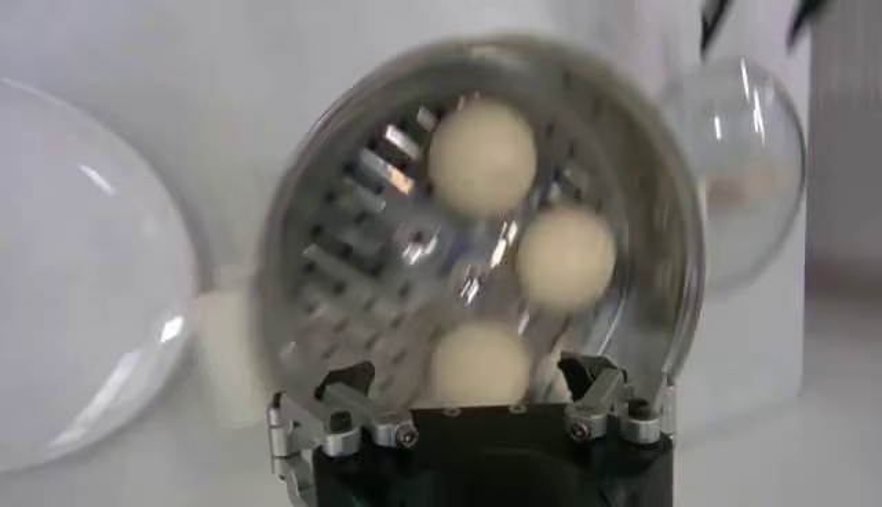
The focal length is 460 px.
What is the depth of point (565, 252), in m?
0.309
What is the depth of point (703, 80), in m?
0.545
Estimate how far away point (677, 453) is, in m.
0.611
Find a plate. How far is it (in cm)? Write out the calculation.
Position in the image: (99, 285)
Opposite edges: (98, 124), (98, 440)
Size in pixels = 440 - 124 = 316 px
Real size ≈ 27.6 cm
Distance from the camera = focal length · real size / size in pixels = 460 · 27.6 / 316 = 40.2 cm
